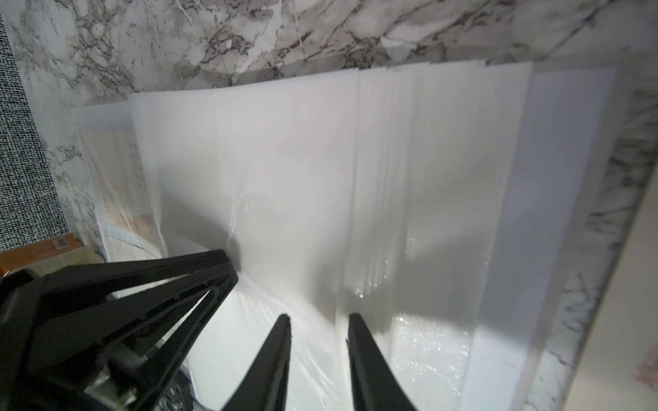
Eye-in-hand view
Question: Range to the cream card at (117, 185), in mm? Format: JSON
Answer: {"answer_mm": 238}

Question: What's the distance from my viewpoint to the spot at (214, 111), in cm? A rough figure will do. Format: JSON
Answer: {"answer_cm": 14}

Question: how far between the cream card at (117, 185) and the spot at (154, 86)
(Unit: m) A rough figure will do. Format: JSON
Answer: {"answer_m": 0.12}

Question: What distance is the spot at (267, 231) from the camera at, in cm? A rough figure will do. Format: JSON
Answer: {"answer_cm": 12}

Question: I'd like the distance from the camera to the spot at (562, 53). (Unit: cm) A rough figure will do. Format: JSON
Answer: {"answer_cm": 7}

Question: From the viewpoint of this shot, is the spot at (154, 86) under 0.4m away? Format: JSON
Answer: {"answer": true}

